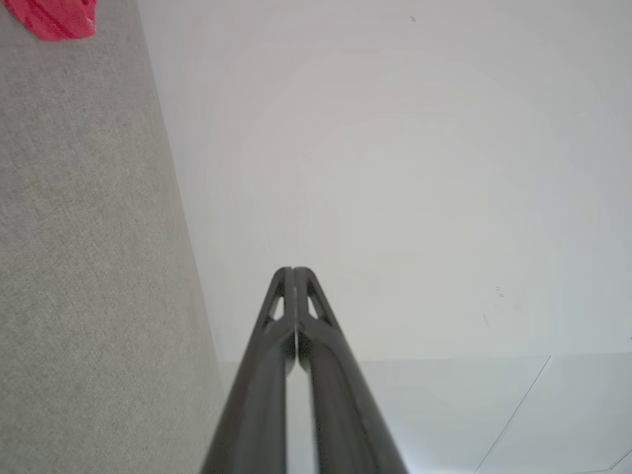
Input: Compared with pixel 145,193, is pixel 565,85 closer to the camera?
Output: No
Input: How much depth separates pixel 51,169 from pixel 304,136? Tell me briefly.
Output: Something like 12.3 in.
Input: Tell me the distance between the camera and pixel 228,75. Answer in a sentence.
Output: It's 17.9 in away.
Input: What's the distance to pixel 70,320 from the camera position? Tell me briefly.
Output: 7.3 in, roughly.
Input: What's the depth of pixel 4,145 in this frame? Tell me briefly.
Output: Approximately 5.9 in.
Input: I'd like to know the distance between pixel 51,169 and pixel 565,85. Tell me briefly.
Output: About 23.3 in.
